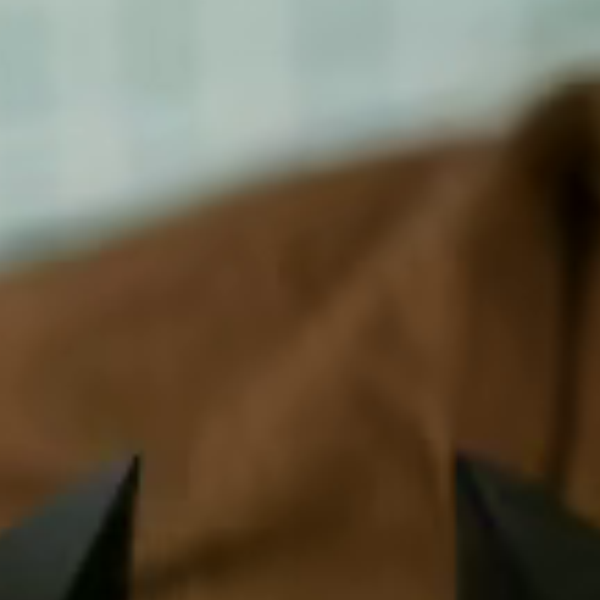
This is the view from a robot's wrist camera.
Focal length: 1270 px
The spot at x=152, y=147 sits 41.1 cm from the camera.
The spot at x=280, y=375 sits 36.1 cm from the camera.
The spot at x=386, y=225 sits 34.3 cm from the camera.
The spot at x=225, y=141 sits 38.8 cm from the camera.
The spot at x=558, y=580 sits 14.9 cm from the camera.
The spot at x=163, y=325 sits 39.5 cm from the camera.
